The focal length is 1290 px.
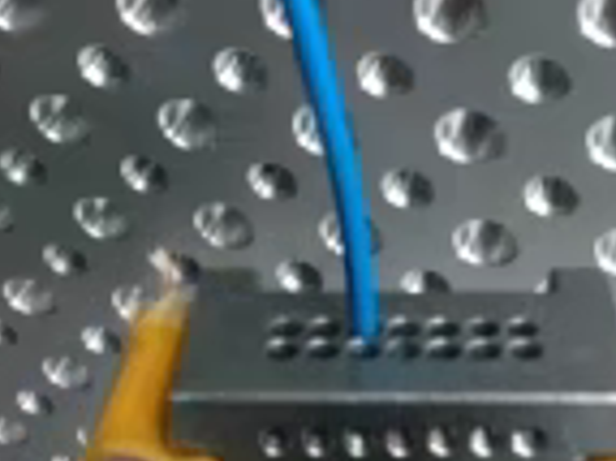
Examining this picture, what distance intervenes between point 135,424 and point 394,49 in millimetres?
67

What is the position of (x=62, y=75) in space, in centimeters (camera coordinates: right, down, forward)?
(-3.4, -2.2, 18.3)

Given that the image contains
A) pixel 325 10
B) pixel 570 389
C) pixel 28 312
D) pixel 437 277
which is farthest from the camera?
pixel 28 312

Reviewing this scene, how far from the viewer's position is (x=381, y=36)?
0.534ft

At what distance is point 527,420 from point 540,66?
0.062 metres

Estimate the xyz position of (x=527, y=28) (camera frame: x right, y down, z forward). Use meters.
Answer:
(0.027, -0.025, 0.155)

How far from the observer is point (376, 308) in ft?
0.397

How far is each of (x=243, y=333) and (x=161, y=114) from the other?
0.070 metres

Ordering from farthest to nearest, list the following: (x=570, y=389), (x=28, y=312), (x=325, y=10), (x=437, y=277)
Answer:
(x=28, y=312) → (x=437, y=277) → (x=325, y=10) → (x=570, y=389)

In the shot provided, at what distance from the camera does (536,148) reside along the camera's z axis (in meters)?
0.169

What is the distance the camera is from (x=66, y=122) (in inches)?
7.61

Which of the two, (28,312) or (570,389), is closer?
(570,389)

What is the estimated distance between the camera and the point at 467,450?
0.113 meters

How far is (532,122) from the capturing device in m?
0.166

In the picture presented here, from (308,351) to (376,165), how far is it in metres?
0.065

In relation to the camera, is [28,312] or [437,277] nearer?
[437,277]

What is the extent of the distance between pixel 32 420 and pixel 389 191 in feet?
0.341

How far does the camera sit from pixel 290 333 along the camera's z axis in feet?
0.402

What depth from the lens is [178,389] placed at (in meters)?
0.113

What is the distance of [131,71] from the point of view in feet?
0.587

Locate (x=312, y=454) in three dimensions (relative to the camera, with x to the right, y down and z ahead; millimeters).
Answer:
(0, 20, 114)
